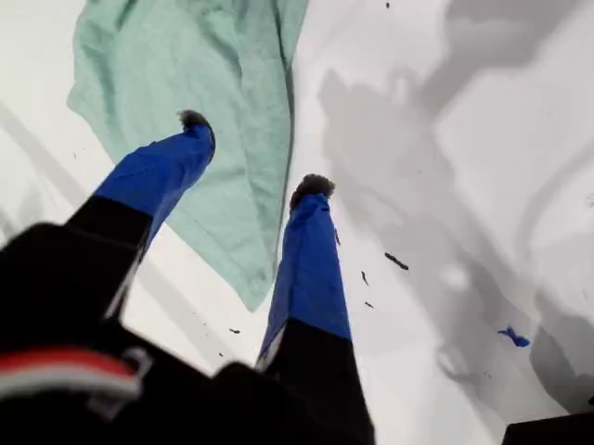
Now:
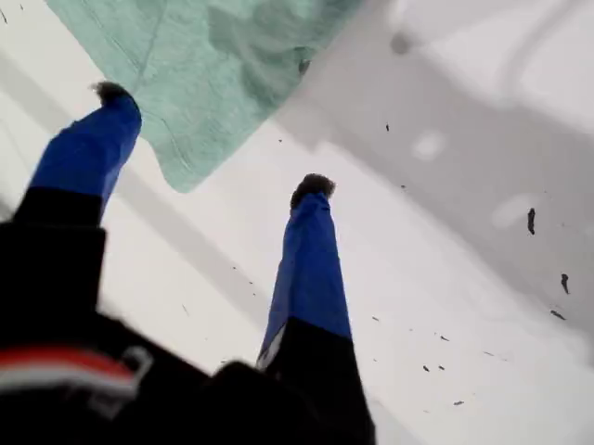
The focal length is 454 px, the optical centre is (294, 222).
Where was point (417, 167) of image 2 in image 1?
[287, 192]
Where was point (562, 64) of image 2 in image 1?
[339, 119]
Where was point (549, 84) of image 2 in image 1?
[337, 131]
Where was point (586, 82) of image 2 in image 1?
[351, 128]
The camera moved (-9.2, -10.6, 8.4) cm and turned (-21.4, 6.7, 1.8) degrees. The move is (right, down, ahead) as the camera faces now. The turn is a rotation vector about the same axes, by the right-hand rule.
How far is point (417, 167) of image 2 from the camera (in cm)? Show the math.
Same point in image 1: (287, 192)
Lens distortion: small
Without the rotation = (287, 192) rotated by (21.4, -6.7, -1.8) degrees = (225, 8)
Parallax in x = 225 - 417 = -192 px
Pixels from centre = 225 - 294 = -69 px
Depth = (focal length * move right - pixels from centre * move ahead) / parallax = (454 * (-9.2) - (-69) * 8.4) / (-192) = (-4176.8 - (-579.6)) / (-192) = -3597.2 / (-192) = 18.7 cm
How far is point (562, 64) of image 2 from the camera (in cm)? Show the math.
Same point in image 1: (339, 119)
Lens distortion: small
Without the rotation = (339, 119) rotated by (21.4, -6.7, -1.8) degrees = (282, -86)
Parallax in x = 282 - 562 = -280 px
Pixels from centre = 282 - 294 = -12 px
Depth = (focal length * move right - pixels from centre * move ahead) / parallax = (454 * (-9.2) - (-12) * 8.4) / (-280) = (-4176.8 - (-100.8)) / (-280) = -4076 / (-280) = 14.6 cm
